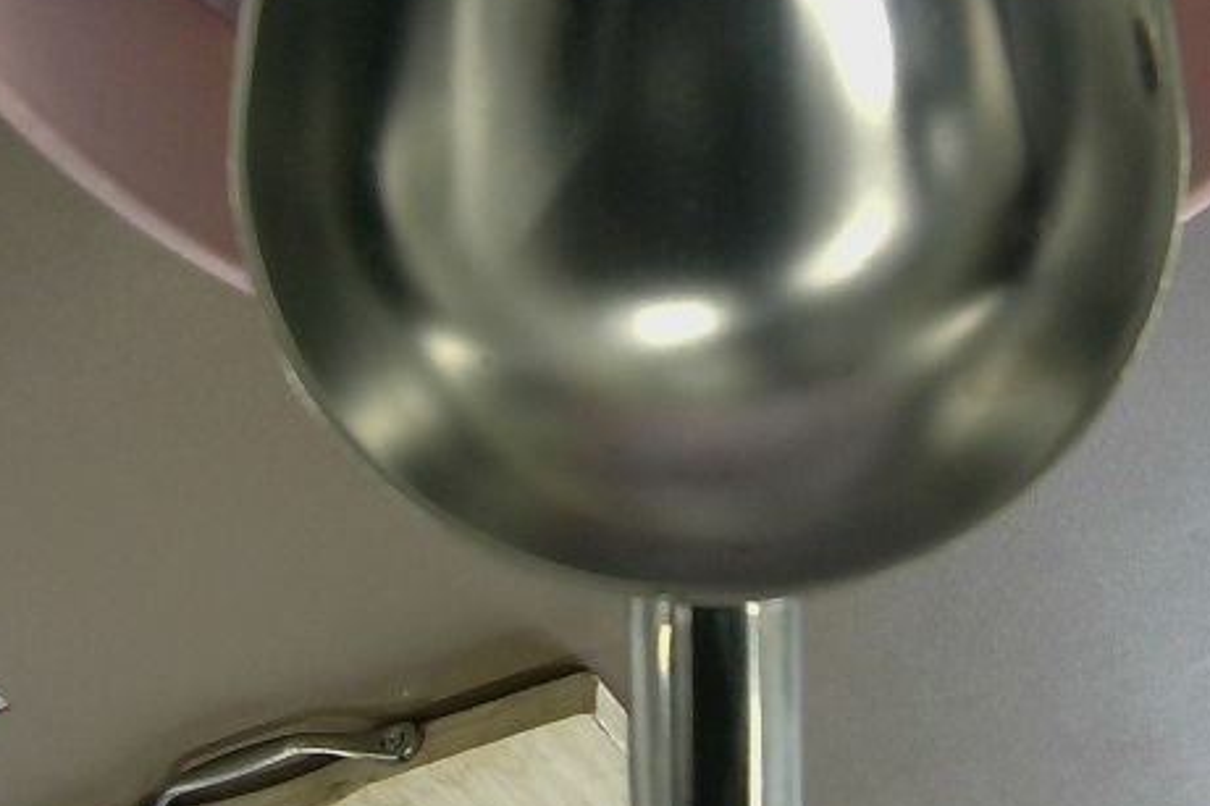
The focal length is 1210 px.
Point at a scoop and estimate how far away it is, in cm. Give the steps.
Position in the image: (712, 108)
Edge pixels: (284, 338), (1135, 338)
Size in the image = 1135 - 284 = 851 px
Actual size ~ 8.3 cm
Distance from the camera = focal length * actual size / size in the image = 1210 * 8.3 / 851 = 11.8 cm
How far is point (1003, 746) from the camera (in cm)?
40.3
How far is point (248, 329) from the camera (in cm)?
29.2
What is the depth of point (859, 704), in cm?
38.7
